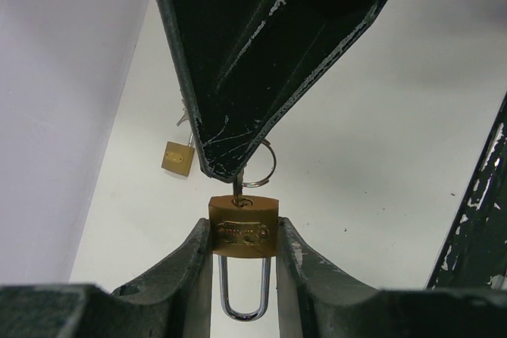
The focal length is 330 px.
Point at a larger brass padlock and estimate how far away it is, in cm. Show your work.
Pixel: (244, 220)
Edge pixels: (241, 257), (244, 195)
Size in the image = sqrt((244 - 241)**2 + (257 - 195)**2) = 62 px
True size ~ 2.7 cm
Depth = focal length * true size / size in the image = 330 * 2.7 / 62 = 14.4 cm
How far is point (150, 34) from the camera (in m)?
0.707
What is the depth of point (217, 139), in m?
0.115
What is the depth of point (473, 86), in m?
0.321
